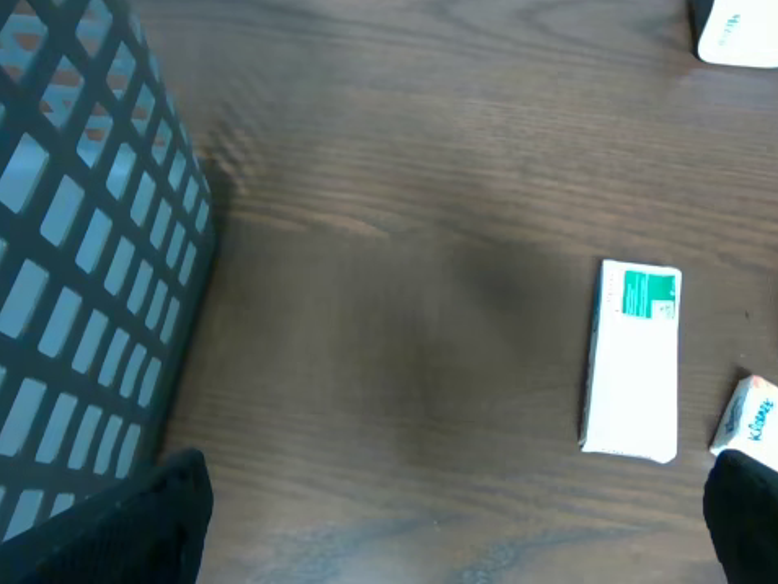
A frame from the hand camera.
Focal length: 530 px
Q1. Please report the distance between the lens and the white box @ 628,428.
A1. approximately 0.304 m

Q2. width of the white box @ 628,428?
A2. approximately 0.051 m

